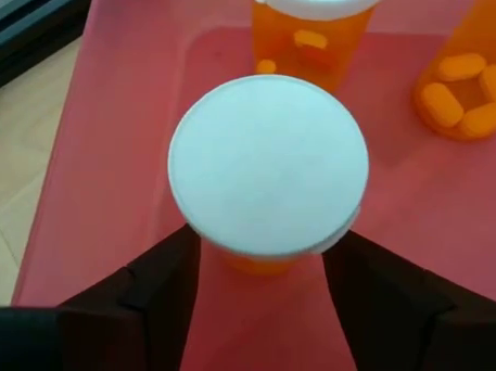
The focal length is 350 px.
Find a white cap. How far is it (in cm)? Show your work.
Pixel: (268, 158)
Opposite edges: (168, 165), (367, 165)
Span in the image = 367 - 168 = 199 px
Real span: about 4.1 cm
Depth = focal length * real span / span in the image = 350 * 4.1 / 199 = 7.2 cm
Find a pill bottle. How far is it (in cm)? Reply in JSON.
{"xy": [495, 74], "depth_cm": 11.1}
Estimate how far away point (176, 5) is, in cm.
16.6
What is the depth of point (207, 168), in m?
0.07
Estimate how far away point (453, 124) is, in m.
0.14
